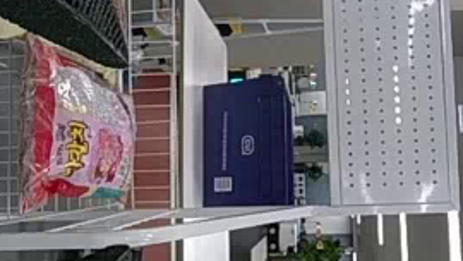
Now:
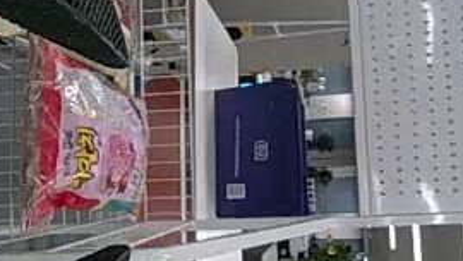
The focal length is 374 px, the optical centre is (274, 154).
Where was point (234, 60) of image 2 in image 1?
[223, 58]
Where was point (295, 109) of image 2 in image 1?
[282, 105]
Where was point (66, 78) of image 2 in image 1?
[59, 76]
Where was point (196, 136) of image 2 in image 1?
[184, 130]
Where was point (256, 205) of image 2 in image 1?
[241, 197]
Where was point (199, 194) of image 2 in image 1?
[187, 186]
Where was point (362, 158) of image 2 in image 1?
[333, 153]
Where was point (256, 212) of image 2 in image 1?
[241, 202]
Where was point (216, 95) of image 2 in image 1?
[205, 90]
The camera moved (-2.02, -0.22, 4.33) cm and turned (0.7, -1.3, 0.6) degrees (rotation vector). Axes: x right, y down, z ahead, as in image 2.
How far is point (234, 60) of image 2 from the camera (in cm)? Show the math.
Match in image 1: (223, 58)
Lens distortion: small
With the camera's turn undone = (223, 58) rotated by (-0.7, 1.3, -0.6) degrees = (231, 64)
Disparity in y = 64 - 60 = 4 px, too small to triangulate
Estimated depth: about 176.7 cm
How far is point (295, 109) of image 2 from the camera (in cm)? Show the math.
Match in image 1: (282, 105)
Lens distortion: small
With the camera's turn undone = (282, 105) rotated by (-0.7, 1.3, -0.6) degrees = (290, 109)
Disparity in x = 290 - 295 = -5 px, too small to triangulate
Estimated depth: about 136.4 cm
